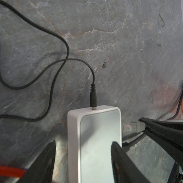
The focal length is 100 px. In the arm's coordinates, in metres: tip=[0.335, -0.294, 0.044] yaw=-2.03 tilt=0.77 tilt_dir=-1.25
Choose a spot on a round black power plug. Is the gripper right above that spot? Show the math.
Round black power plug: at (93, 98)
Going straight down, the gripper lands at: (74, 145)
Gap right in the picture ≈ 0.029 m
Gap up in the picture ≈ 0.043 m
Picture right, in the arm's axes = (cos(yaw), sin(yaw)) = (cos(-2.03), sin(-2.03)) = (-0.443, -0.896)
Picture up, in the arm's axes = (-sin(yaw), cos(yaw)) = (0.896, -0.443)
Move = gap right × picture right + gap up × picture up = 0.029 × (-0.443, -0.896) + 0.043 × (0.896, -0.443) = (0.026, -0.045) m
New position = tip + move = (0.335, -0.294) + (0.026, -0.045) = (0.361, -0.339) m
Length of the move = √(0.026² + (-0.045)²) = 0.052 m
Lined up (within 0.02 m)? 0.052 ≥ 0.02, so no
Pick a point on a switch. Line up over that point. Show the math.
Switch: at (99, 142)
Going straight down, the gripper lands at: (74, 145)
Gap right in the picture ≈ 0.031 m
Gap up in the picture ≈ -0.004 m
Picture right, in the arm's axes = (cos(yaw), sin(yaw)) = (cos(-2.03), sin(-2.03)) = (-0.443, -0.896)
Picture up, in the arm's axes = (-sin(yaw), cos(yaw)) = (0.896, -0.443)
Move = gap right × picture right + gap up × picture up = 0.031 × (-0.443, -0.896) + (-0.004) × (0.896, -0.443) = (-0.017, -0.026) m
New position = tip + move = (0.335, -0.294) + (-0.017, -0.026) = (0.318, -0.320) m
Length of the move = √((-0.017)² + (-0.026)²) = 0.031 m
Lined up before moving (within 0.02 m)? 0.031 ≥ 0.02, so no
